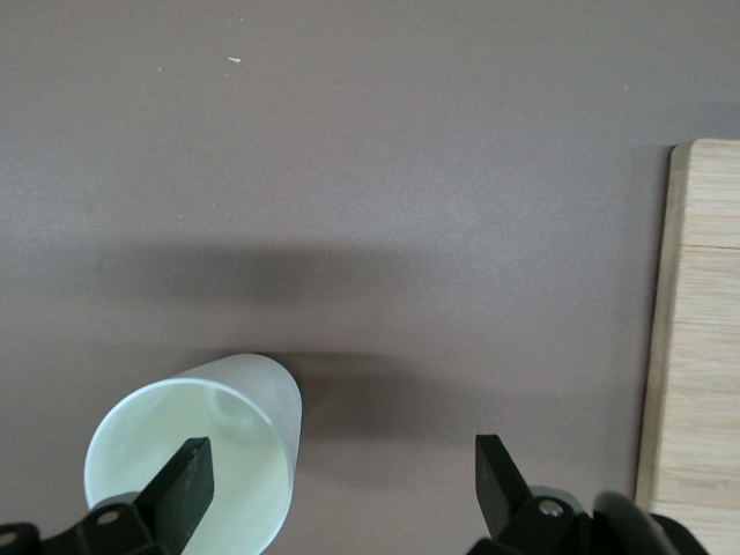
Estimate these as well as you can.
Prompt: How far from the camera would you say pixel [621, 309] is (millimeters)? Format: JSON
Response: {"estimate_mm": 234}

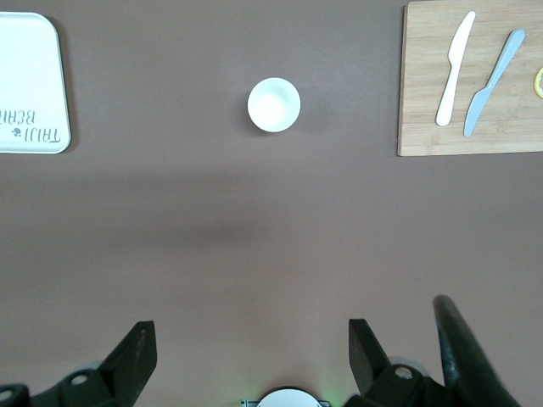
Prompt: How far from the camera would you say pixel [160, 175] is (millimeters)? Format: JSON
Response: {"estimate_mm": 583}

